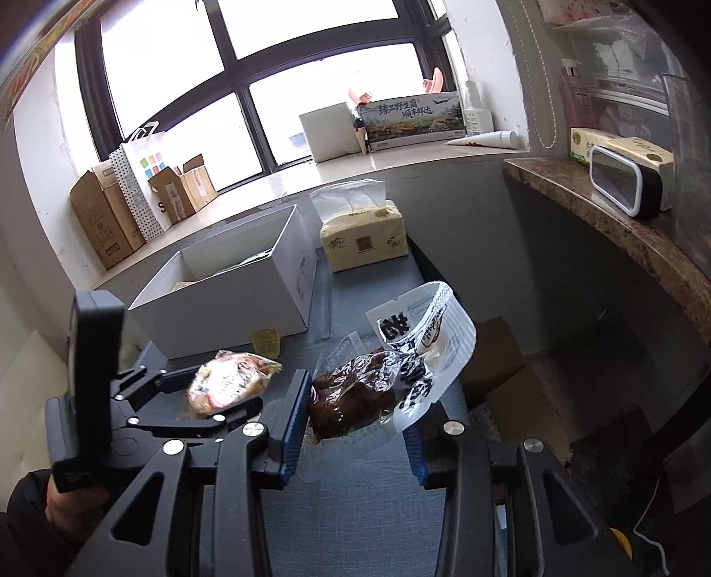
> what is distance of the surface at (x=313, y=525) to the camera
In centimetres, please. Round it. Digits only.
17
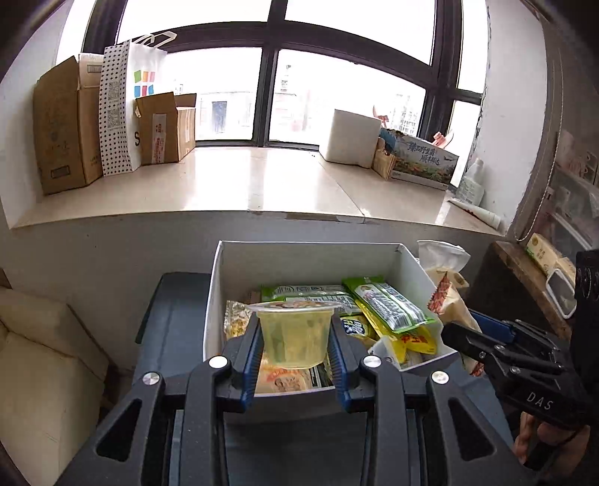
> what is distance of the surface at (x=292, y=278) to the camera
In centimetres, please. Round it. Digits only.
35
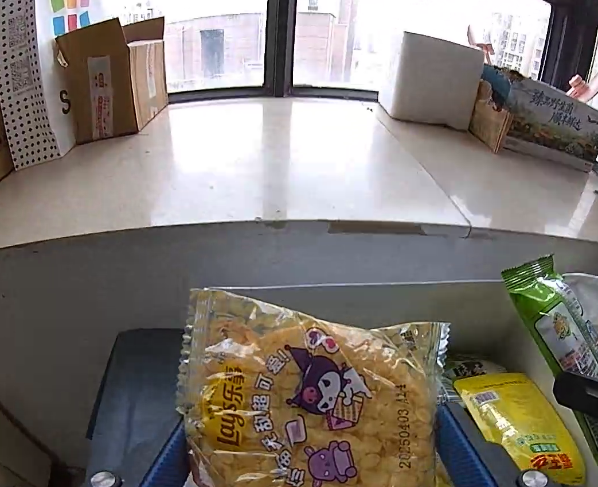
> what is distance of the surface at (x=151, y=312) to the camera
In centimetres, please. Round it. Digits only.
35
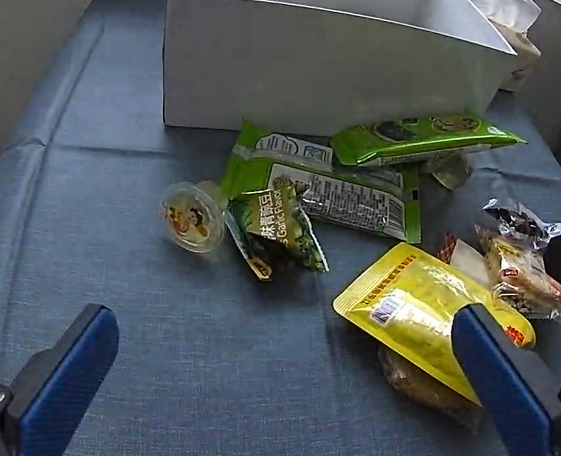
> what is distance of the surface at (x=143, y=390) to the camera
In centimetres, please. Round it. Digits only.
21
